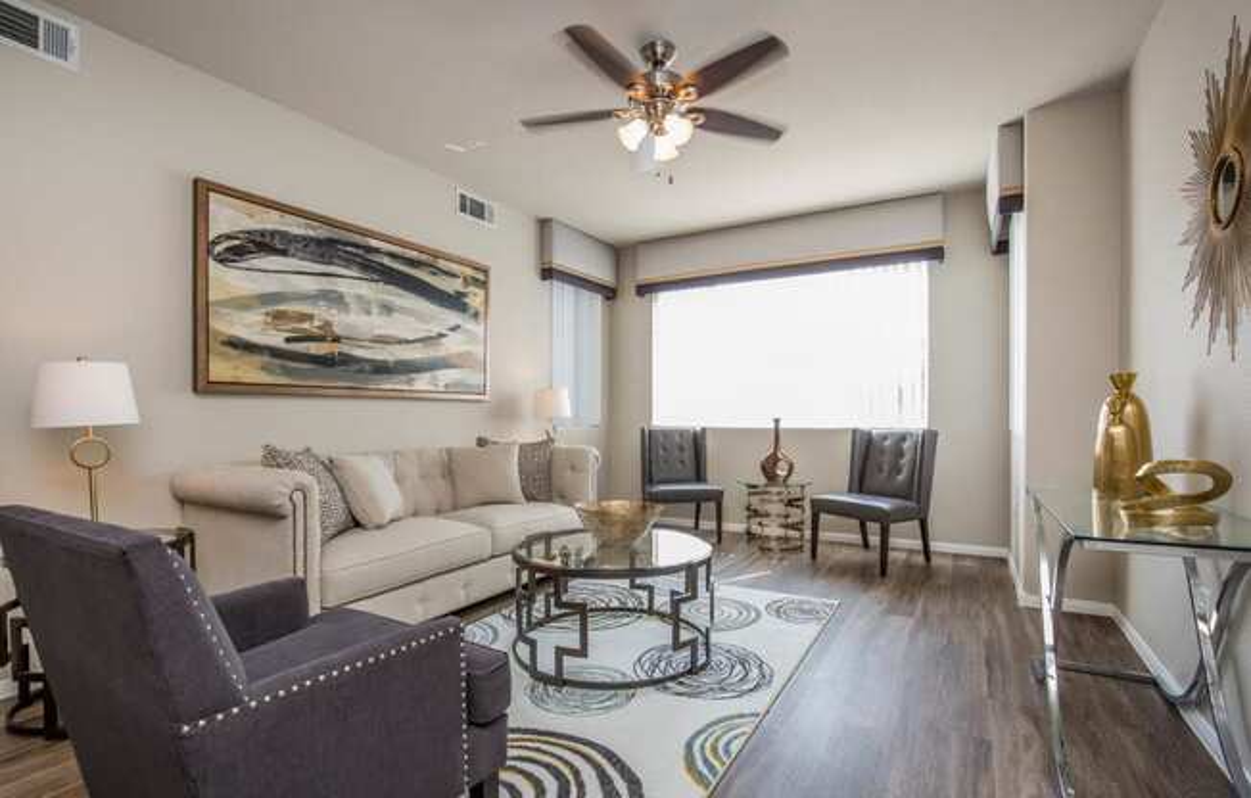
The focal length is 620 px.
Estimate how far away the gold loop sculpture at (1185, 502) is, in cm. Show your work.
Edge pixels: (1121, 500), (1219, 500)
Real span: about 28.0 cm
Span in pixels = 1219 - 1121 = 98 px
Depth = focal length * real span / span in pixels = 620 * 28.0 / 98 = 177.1 cm
